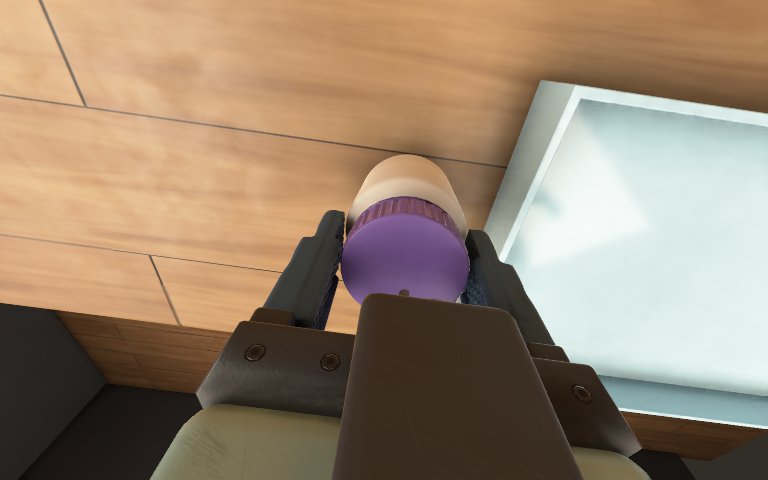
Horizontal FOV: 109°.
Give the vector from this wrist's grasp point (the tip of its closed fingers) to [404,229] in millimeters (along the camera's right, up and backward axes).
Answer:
(-3, 5, 45)

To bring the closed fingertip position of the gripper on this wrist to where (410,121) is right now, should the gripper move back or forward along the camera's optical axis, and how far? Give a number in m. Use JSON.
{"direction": "forward", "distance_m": 0.043}

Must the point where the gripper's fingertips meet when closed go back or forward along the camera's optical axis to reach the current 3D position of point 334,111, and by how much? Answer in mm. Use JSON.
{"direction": "forward", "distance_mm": 42}

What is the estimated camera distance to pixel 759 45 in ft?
0.545

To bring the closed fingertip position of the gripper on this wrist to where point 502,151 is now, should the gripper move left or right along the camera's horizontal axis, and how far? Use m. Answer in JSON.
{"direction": "right", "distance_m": 0.079}

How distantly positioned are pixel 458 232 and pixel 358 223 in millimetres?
45

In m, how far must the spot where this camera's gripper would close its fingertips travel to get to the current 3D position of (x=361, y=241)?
0.046

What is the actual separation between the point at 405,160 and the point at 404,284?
8.5 centimetres

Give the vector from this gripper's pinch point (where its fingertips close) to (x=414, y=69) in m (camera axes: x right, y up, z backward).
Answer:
(0.009, 0.114, -0.025)

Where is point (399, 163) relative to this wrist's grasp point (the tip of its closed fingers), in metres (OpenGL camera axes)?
(-0.002, 0.047, -0.009)

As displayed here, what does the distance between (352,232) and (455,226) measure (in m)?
0.046

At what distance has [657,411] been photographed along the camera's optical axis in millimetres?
312

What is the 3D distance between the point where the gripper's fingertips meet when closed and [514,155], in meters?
0.116

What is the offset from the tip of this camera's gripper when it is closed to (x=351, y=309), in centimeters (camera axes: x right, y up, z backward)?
(-4.8, -7.8, -15.4)

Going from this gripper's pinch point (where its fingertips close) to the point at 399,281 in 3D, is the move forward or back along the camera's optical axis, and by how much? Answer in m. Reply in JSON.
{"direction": "back", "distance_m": 0.033}

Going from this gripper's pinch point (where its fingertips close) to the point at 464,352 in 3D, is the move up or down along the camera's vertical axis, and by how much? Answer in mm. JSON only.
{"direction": "down", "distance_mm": 18}

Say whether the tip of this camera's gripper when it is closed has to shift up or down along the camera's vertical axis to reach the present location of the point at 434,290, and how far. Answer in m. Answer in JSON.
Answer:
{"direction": "down", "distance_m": 0.023}

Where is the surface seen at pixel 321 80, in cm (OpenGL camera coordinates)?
(-4.3, 11.0, -18.9)

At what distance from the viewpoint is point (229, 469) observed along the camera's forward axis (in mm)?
46

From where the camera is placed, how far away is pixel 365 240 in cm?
11.7
